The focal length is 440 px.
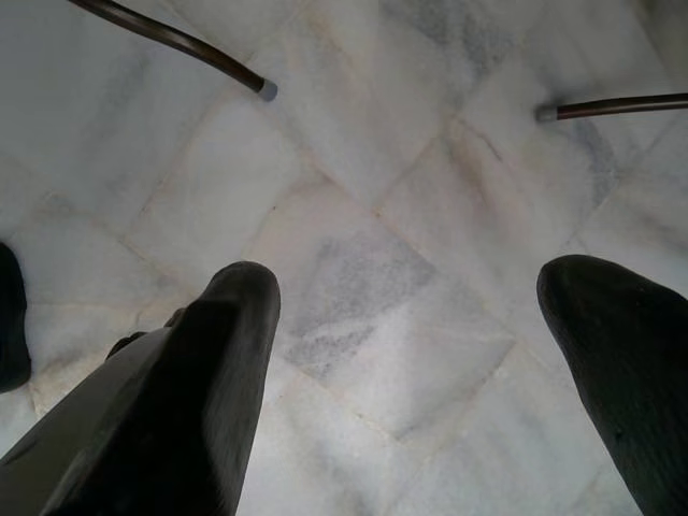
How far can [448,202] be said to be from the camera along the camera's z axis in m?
0.667

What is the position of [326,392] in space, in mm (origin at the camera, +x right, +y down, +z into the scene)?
(-25, 208, 643)

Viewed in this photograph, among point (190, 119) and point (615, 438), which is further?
point (190, 119)

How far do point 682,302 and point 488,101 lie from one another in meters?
0.676

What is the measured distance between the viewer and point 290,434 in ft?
2.074

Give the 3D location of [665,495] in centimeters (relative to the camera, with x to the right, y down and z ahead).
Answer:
(4.8, 3.6, 6.6)

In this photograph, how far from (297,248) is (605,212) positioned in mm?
526

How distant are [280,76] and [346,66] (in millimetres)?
97

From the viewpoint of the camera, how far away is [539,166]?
2.298 feet

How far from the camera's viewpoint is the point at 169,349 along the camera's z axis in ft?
0.209

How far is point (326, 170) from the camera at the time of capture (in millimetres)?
631

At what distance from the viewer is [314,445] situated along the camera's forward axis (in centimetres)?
64.0

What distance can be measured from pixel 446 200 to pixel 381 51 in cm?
24.0

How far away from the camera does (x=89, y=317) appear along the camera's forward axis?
582mm

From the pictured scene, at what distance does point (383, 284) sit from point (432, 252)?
0.300 ft

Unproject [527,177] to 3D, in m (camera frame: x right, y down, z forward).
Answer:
(0.294, -0.119, 0.695)

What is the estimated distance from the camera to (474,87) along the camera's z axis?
67.1 cm

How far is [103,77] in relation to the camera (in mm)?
569

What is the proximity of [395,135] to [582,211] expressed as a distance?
345 mm

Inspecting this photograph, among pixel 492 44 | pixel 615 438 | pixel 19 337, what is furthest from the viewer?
pixel 492 44

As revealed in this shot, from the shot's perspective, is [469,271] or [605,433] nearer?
[605,433]

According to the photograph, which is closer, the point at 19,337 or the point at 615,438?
the point at 615,438

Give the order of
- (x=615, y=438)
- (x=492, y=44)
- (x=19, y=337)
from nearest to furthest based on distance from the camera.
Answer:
(x=615, y=438), (x=19, y=337), (x=492, y=44)
